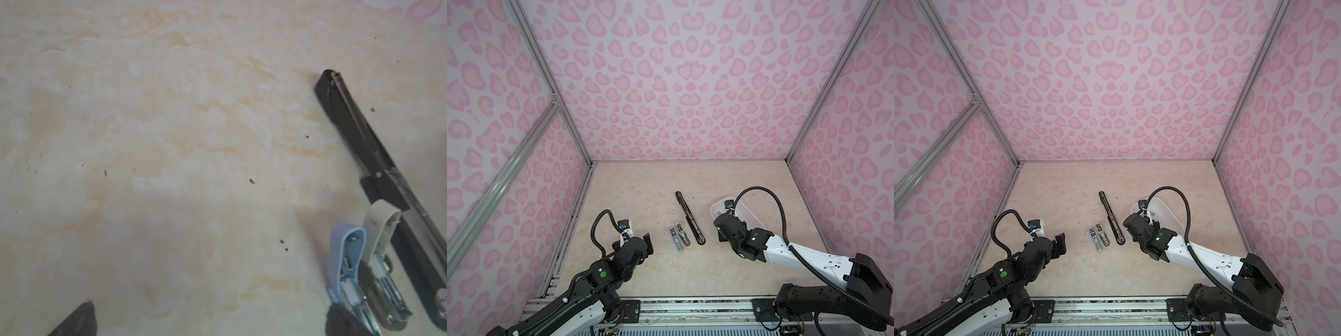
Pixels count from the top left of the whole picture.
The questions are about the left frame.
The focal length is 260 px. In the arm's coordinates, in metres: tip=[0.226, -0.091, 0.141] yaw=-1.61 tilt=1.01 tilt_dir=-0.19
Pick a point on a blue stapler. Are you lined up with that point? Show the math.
Blue stapler: at (347, 259)
Going straight down, the gripper lands at: (167, 327)
Offset right in the picture ≈ 0.149 m
Offset up in the picture ≈ 0.047 m
Picture right, in the arm's axes = (cos(yaw), sin(yaw)) = (cos(-1.61), sin(-1.61)) = (-0.039, -0.999)
Picture up, in the arm's axes = (-sin(yaw), cos(yaw)) = (0.999, -0.039)
Move = offset right × picture right + offset up × picture up = 0.149 × (-0.039, -0.999) + 0.047 × (0.999, -0.039) = (0.041, -0.151) m
Target = tip + move = (0.226, -0.091) + (0.041, -0.151) = (0.267, -0.242) m
Length of the move = √(0.041² + (-0.151)²) = 0.156 m
Lined up (within 0.02 m)? 0.156 ≥ 0.02, so no
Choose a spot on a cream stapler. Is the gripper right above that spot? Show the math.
Cream stapler: at (380, 235)
Going straight down, the gripper lands at: (167, 327)
Offset right in the picture ≈ 0.164 m
Offset up in the picture ≈ 0.060 m
Picture right, in the arm's axes = (cos(yaw), sin(yaw)) = (cos(-1.61), sin(-1.61)) = (-0.039, -0.999)
Picture up, in the arm's axes = (-sin(yaw), cos(yaw)) = (0.999, -0.039)
Move = offset right × picture right + offset up × picture up = 0.164 × (-0.039, -0.999) + 0.060 × (0.999, -0.039) = (0.054, -0.166) m
Target = tip + move = (0.226, -0.091) + (0.054, -0.166) = (0.280, -0.257) m
Length of the move = √(0.054² + (-0.166)²) = 0.175 m
Lined up (within 0.02 m)? 0.175 ≥ 0.02, so no
